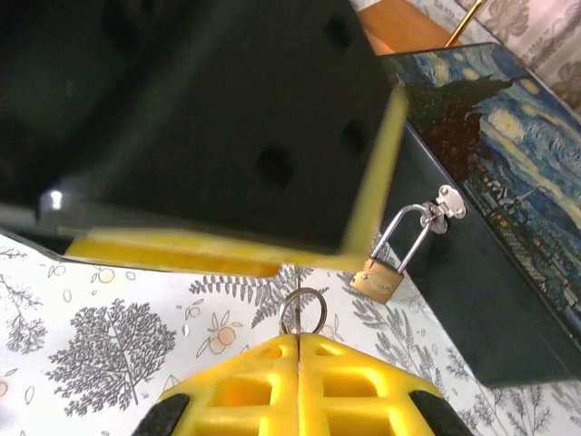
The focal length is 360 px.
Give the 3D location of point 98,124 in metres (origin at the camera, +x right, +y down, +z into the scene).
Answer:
(-0.022, -0.011, 0.041)

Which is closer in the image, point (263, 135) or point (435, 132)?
point (263, 135)

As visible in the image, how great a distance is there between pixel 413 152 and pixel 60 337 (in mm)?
238

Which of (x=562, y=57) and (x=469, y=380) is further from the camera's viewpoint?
(x=562, y=57)

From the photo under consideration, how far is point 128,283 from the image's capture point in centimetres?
21.6

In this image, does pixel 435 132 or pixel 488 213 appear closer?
pixel 488 213

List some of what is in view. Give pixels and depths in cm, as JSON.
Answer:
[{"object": "padlock", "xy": [379, 280], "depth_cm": 24.4}, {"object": "blue box", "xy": [508, 154], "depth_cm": 24.5}, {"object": "key", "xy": [302, 312], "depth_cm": 23.8}, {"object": "clasp", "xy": [448, 202], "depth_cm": 22.0}]

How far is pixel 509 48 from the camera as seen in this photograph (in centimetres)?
53.6

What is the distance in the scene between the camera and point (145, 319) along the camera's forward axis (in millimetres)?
209

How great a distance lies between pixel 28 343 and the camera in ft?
0.613

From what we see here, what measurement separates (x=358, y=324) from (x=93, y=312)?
0.167m

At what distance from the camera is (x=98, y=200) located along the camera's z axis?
34 mm

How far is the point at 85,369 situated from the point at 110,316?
0.096 feet

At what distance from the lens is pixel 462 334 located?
9.74 inches

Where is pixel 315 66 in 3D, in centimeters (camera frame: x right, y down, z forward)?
(0.3, -2.3, 5.3)

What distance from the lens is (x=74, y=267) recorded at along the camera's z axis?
21.2cm

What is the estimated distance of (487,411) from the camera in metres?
0.240

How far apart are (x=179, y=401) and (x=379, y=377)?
37 millimetres
